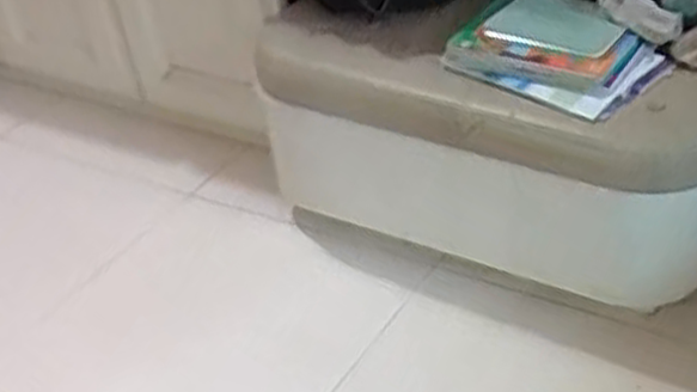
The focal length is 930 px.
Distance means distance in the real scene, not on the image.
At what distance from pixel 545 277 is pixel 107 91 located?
1.214 metres

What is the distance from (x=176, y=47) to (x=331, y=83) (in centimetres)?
56.1

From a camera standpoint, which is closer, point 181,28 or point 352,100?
point 352,100

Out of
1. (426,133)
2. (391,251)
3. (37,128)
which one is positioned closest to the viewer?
(426,133)

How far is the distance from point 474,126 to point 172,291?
0.827 m

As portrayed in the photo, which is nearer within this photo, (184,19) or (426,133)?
(426,133)

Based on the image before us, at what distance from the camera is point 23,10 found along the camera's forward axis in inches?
91.49

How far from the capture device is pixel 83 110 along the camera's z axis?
231.9cm

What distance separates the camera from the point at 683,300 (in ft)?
5.014

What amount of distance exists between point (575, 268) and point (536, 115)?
0.267 metres

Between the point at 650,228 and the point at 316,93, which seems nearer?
the point at 650,228

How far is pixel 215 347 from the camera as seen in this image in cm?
196.9

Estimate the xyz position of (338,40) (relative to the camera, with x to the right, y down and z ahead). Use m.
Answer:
(-0.014, -0.281, 1.721)

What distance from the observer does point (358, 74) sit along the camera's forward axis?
1634 millimetres

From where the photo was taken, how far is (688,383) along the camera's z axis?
1417mm

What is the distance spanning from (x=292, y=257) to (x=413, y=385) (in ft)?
1.196

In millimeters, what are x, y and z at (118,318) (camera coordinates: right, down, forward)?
(-483, 262, 2043)

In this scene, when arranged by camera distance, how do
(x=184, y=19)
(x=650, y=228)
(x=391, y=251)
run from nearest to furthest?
(x=650, y=228) < (x=391, y=251) < (x=184, y=19)

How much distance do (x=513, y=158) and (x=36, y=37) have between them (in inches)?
54.16

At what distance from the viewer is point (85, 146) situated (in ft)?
7.309

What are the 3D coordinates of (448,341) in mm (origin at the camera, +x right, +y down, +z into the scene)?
(183, 264, 1678)

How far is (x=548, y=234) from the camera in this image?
4.926ft

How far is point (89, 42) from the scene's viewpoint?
2259 mm
